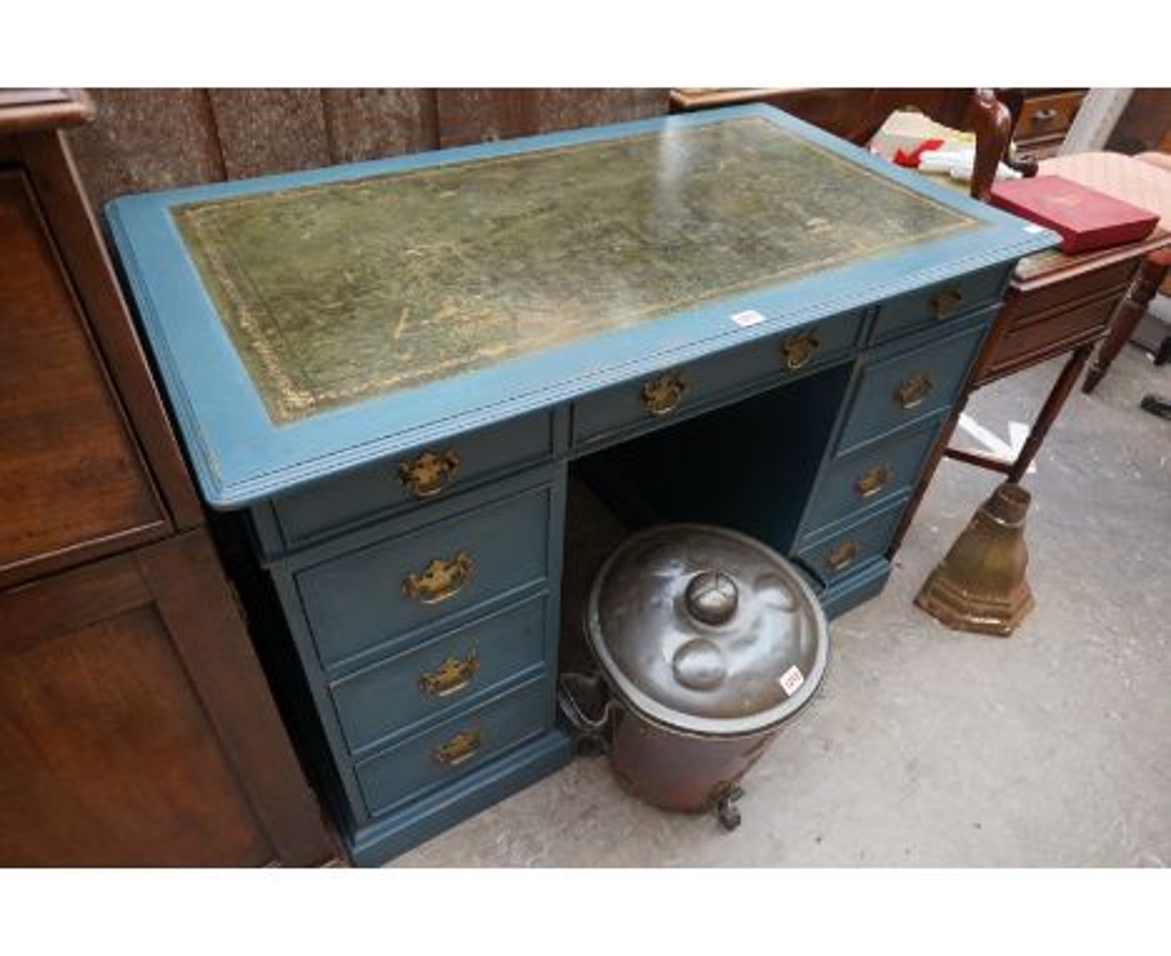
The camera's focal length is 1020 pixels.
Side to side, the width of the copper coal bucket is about 0.4 m.
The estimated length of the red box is 0.3 m.
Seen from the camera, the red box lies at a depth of 1.7 m.
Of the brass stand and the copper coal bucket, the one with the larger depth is the brass stand.
